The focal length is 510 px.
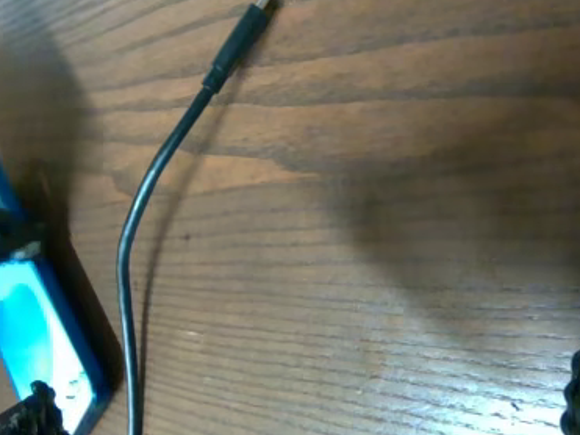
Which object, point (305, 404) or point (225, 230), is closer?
point (305, 404)

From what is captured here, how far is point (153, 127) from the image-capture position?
0.20 metres

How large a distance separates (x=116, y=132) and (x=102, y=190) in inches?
1.06

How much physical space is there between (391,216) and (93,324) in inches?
6.21

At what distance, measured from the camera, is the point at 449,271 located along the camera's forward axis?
0.13 metres

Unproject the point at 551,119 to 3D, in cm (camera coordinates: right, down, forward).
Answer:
(5.9, -2.2, 11.5)

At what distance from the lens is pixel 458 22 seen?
0.13 meters

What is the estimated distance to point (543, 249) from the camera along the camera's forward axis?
0.11m

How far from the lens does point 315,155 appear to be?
0.15 meters

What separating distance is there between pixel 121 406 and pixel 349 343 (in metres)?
0.12

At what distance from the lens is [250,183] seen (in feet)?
0.56

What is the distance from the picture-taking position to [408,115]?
13.7 centimetres

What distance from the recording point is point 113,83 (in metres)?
0.23

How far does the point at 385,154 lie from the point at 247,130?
53 mm

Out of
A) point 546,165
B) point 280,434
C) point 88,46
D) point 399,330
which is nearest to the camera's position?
point 546,165

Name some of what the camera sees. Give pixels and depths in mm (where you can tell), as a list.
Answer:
- cable (133,219)
- phone (38,326): 236 mm

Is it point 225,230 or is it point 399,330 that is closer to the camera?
point 399,330

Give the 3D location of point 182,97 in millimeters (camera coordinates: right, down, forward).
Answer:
(-41, -45, 195)
